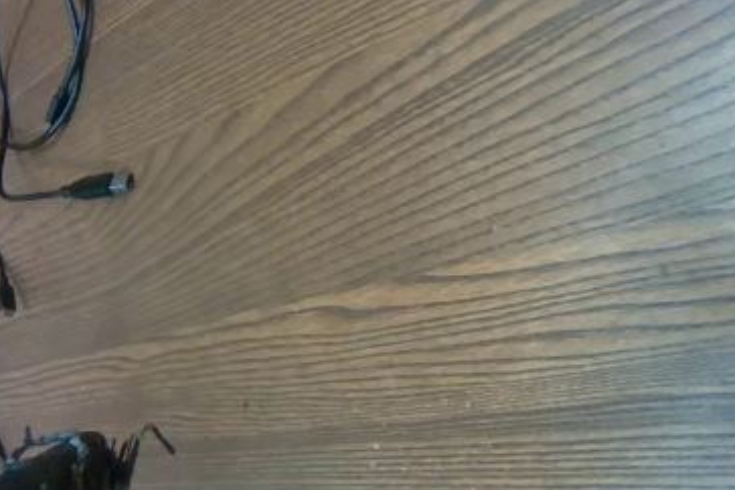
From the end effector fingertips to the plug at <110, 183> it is 42.0 centimeters.
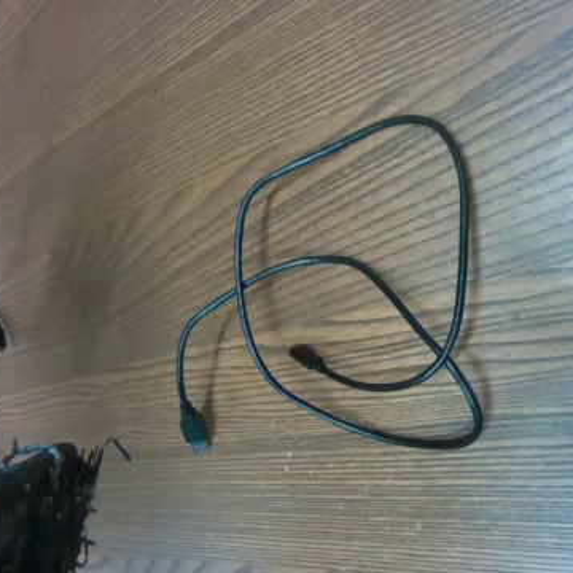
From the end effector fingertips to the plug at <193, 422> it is 31.2 centimeters.
